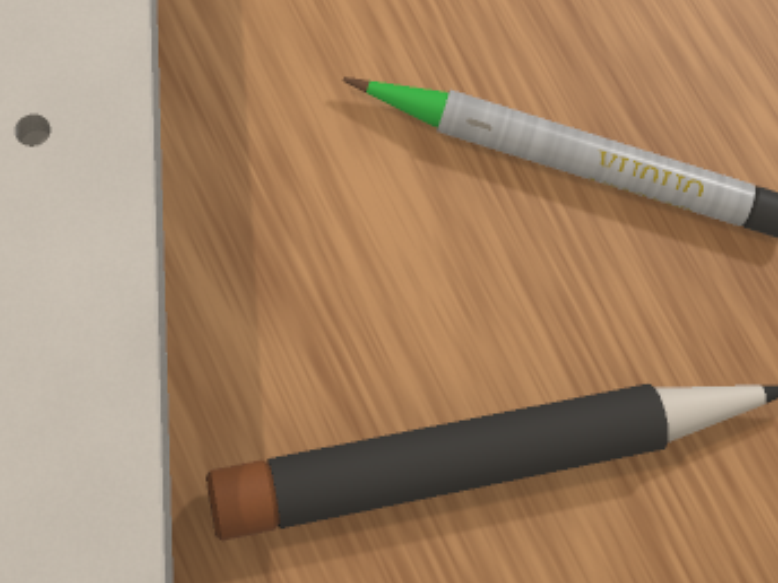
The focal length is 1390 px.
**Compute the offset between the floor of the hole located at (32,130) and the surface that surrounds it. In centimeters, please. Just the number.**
0.7

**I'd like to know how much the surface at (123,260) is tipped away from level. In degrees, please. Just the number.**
0

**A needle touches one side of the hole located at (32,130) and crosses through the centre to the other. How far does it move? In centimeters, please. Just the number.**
0.6

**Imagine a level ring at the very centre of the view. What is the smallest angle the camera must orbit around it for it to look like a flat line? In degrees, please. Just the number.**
72

